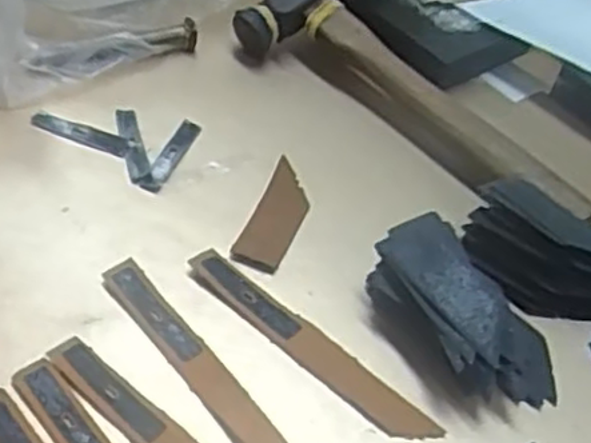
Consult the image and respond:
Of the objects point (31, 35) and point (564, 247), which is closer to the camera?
point (564, 247)

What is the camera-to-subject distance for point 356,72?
0.467 meters

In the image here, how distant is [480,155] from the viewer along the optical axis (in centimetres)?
42.6

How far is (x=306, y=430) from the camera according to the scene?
0.317m

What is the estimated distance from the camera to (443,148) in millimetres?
438

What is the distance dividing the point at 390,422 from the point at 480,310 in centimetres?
5.6

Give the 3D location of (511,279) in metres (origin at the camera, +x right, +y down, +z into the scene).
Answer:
(0.094, 0.026, 0.372)

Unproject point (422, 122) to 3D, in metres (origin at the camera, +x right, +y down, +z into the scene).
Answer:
(0.065, -0.051, 0.447)

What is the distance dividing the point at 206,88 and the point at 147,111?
0.134ft

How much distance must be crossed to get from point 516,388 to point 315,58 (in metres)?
0.227

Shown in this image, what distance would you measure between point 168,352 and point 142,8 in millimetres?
220

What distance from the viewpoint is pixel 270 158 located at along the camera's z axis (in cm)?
41.9

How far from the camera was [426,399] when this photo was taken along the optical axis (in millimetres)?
335

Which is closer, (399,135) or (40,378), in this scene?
(40,378)

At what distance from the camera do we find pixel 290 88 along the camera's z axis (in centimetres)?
46.9

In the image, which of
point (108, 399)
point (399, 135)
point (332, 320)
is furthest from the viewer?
point (399, 135)

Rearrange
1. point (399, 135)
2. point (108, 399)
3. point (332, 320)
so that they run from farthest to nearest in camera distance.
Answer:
point (399, 135)
point (332, 320)
point (108, 399)

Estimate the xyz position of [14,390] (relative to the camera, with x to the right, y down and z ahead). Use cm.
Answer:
(-10.9, 6.5, 31.0)

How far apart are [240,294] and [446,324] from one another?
8.9cm

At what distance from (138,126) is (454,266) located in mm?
182

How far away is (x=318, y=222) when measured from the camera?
1.316ft

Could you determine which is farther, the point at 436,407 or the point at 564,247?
the point at 564,247

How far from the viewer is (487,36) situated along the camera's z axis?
48.4 cm
